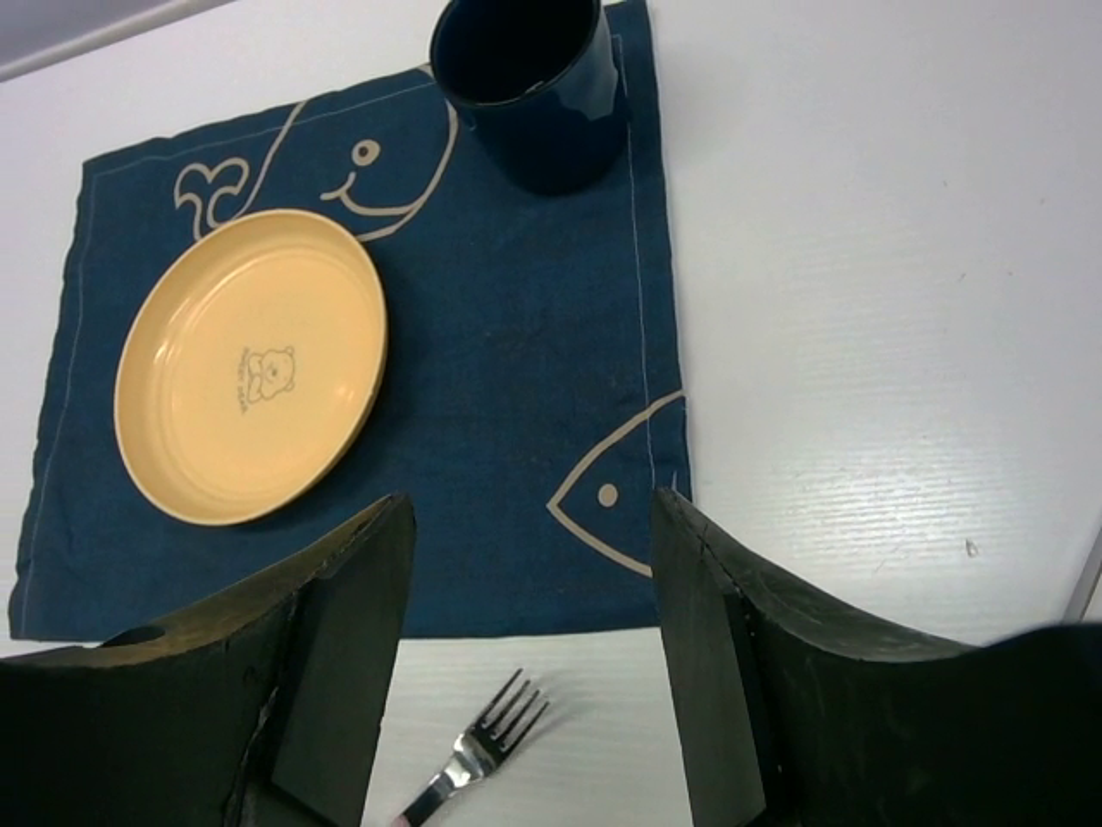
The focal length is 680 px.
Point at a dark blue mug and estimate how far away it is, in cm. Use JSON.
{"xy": [526, 68], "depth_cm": 37.8}
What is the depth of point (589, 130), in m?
0.35
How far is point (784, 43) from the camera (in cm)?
37.1
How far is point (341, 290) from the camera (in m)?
0.42
